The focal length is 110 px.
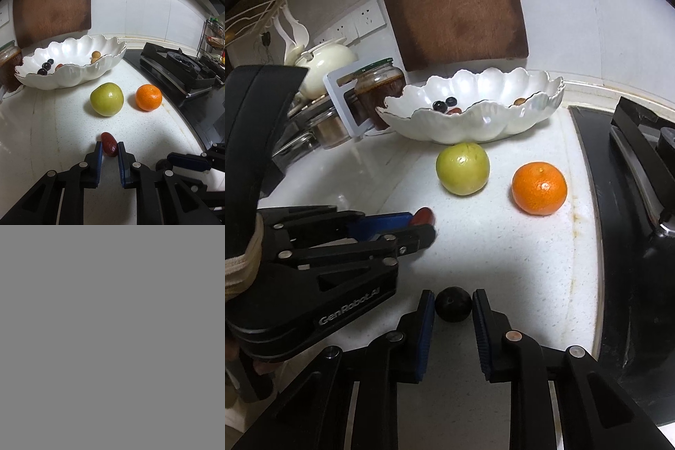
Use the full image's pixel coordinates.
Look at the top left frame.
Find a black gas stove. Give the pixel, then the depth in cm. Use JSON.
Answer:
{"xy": [180, 69], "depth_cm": 19.1}

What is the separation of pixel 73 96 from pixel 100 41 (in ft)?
0.76

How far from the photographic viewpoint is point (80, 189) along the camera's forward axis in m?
0.05

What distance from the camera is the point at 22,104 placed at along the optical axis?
6.97 inches

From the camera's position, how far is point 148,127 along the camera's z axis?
0.500 feet

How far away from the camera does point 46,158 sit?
4.52 inches

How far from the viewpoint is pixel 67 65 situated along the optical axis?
124mm

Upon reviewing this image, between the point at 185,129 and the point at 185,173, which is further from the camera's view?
the point at 185,129

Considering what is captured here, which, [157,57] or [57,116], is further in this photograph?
[157,57]

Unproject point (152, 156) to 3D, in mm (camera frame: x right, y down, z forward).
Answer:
(53, 57, 124)

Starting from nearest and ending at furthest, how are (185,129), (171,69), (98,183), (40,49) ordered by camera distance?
(98,183) → (185,129) → (171,69) → (40,49)

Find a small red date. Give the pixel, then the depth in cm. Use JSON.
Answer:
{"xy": [109, 146], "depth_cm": 11.4}

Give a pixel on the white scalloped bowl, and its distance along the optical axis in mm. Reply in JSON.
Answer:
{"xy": [80, 74], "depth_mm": 154}

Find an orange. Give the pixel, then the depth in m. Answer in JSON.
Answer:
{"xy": [148, 97], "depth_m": 0.152}

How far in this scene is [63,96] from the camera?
19.1 cm

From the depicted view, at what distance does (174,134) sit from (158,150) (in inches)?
1.65

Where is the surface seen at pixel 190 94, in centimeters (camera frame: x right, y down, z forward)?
(18.3, -4.4, 19.6)

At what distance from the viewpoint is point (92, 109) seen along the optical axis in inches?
6.74

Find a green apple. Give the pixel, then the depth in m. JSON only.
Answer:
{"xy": [106, 99], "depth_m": 0.133}

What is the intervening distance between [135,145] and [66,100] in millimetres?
142

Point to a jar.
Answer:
(7, 69)

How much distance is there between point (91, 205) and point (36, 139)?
0.407 ft

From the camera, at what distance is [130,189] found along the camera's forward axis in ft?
0.32
